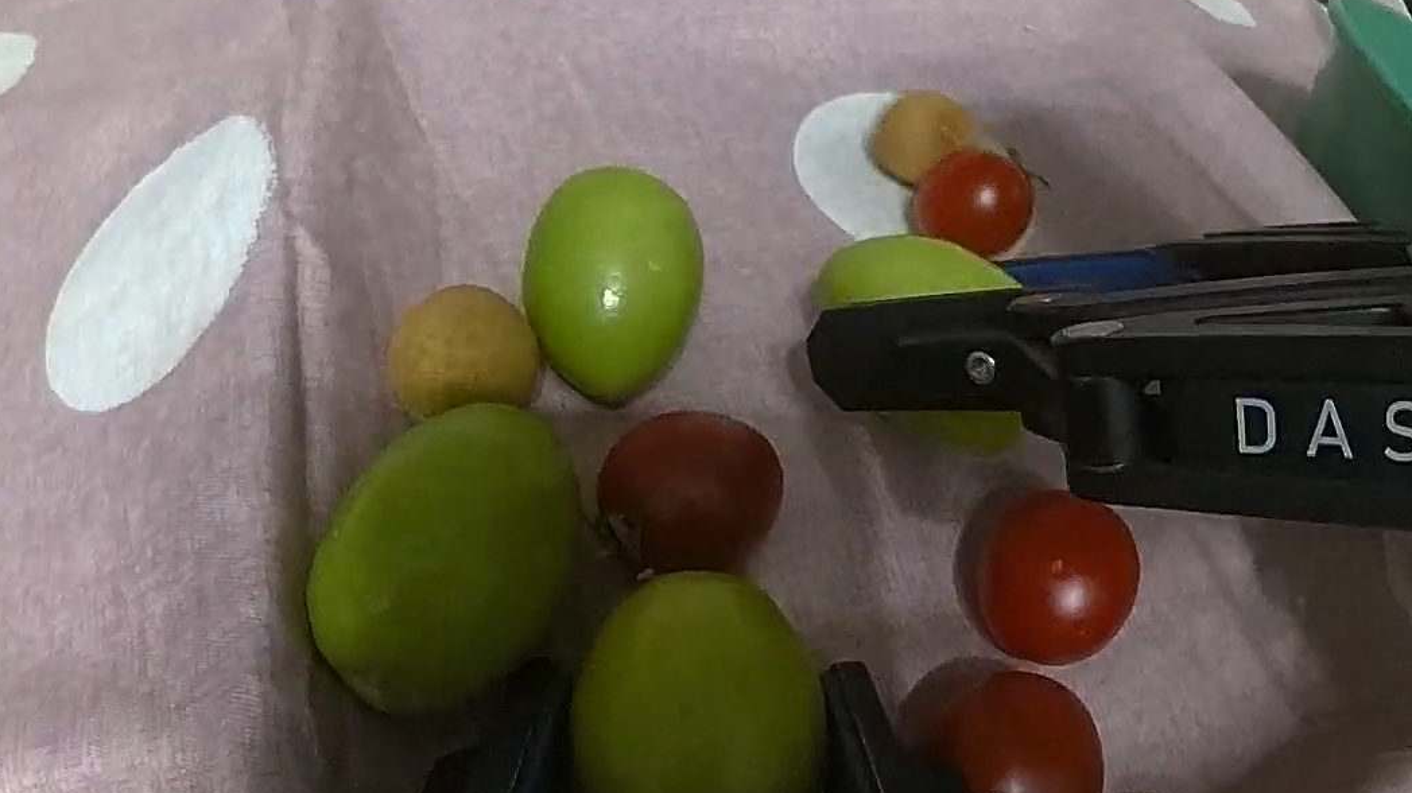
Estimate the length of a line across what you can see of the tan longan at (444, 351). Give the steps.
Real size ≈ 2.6 cm
Endpoints: (387, 358), (537, 341)
Apparent size = √((537 - 387)² + (358 - 341)²) = 151 px
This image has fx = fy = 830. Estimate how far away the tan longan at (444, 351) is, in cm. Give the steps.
Distance = focal length · real size / apparent size = 830 · 2.6 / 151 = 14.3 cm
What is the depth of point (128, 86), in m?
0.185
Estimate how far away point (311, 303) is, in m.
0.128
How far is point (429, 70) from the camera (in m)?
0.187
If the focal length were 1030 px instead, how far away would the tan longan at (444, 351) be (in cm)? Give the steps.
Distance = focal length · real size / apparent size = 1030 · 2.6 / 151 = 17.7 cm
